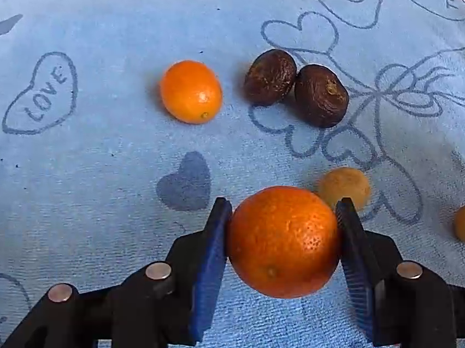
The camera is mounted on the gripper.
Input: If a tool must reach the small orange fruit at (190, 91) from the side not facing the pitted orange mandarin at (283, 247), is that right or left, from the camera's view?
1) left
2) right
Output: 1
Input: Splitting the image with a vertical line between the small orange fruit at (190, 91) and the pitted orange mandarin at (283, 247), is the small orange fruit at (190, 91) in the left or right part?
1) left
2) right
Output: 1
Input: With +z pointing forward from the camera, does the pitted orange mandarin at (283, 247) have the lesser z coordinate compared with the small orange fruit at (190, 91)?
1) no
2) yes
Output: 2
